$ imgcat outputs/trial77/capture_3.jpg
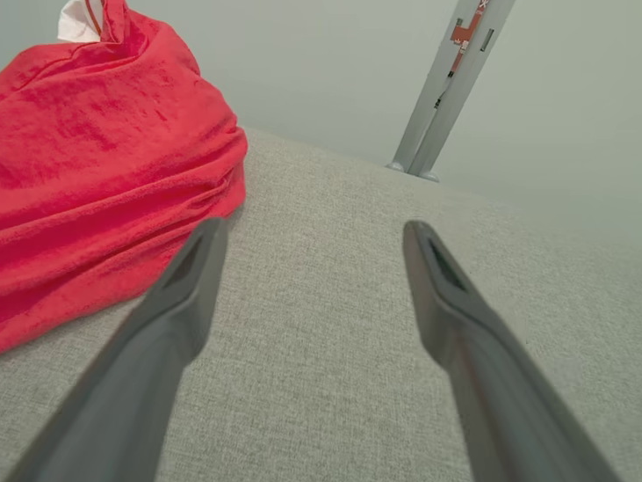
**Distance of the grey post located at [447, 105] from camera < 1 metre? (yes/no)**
yes

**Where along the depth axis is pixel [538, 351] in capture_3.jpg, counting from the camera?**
approximately 0.288 metres

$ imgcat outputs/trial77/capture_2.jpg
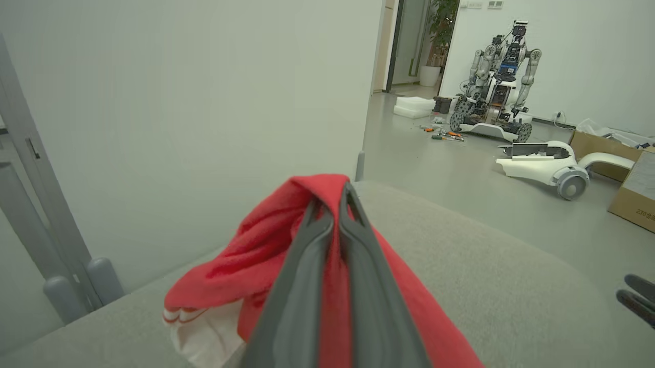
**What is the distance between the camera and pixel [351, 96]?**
approximately 0.933 metres

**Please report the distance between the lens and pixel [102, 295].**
approximately 0.508 metres

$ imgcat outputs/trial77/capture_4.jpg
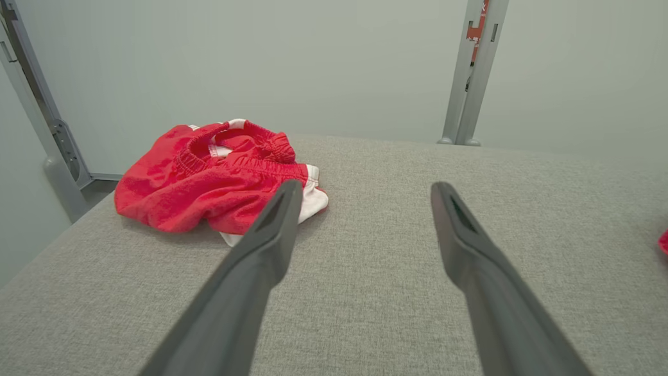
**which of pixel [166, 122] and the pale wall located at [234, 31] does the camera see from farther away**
pixel [166, 122]

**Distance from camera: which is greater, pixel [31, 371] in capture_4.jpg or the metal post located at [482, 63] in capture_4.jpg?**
the metal post located at [482, 63] in capture_4.jpg

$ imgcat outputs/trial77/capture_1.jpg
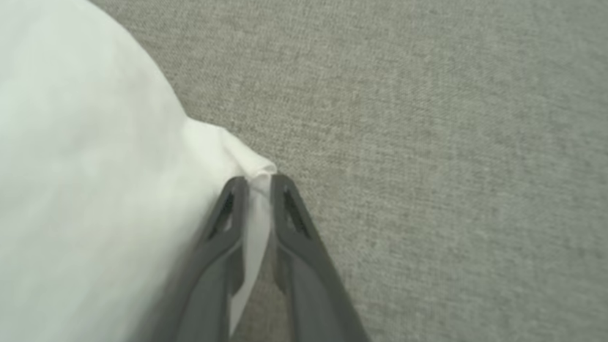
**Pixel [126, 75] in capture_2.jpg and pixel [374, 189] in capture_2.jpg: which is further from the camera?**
pixel [374, 189] in capture_2.jpg

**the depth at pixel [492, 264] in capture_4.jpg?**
approximately 0.071 metres

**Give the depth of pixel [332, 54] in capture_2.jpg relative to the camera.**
approximately 0.787 metres

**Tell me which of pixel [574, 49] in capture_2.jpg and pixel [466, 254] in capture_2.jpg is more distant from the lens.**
pixel [574, 49] in capture_2.jpg

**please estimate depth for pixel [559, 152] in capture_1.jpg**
approximately 0.123 metres

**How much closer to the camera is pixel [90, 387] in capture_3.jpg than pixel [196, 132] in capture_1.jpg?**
0.040 metres

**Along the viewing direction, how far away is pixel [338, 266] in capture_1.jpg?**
approximately 0.094 metres

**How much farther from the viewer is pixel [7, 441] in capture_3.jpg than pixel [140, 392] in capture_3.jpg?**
approximately 0.104 metres

